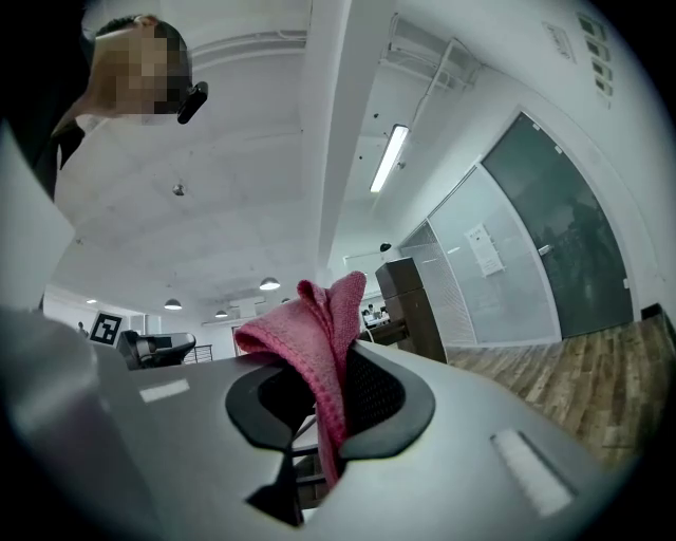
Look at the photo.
The estimated depth of the spot at (255, 140) from the camera is 1.6 m.
As the crow flies, the spot at (439, 276) to the spot at (288, 196) is 2.9 m.
Taking depth into account, the spot at (466, 348) and the spot at (191, 247) are 5.6 m apart.
